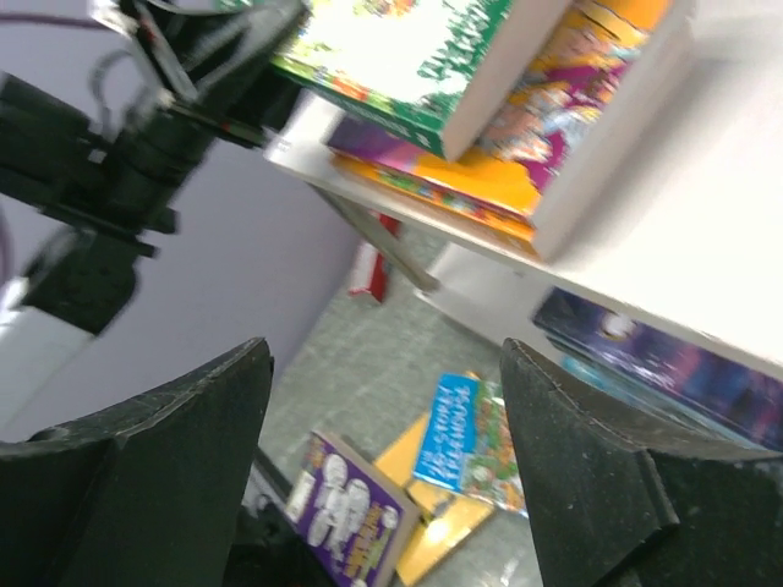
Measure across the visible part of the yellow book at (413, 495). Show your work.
Actual size ≈ 14.8 cm
Endpoints: (383, 453), (452, 550)
Size in the image = √((452 - 383)² + (550 - 453)²) = 119 px
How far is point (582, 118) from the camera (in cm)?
20.9
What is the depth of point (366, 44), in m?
0.247
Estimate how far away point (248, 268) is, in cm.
79.3
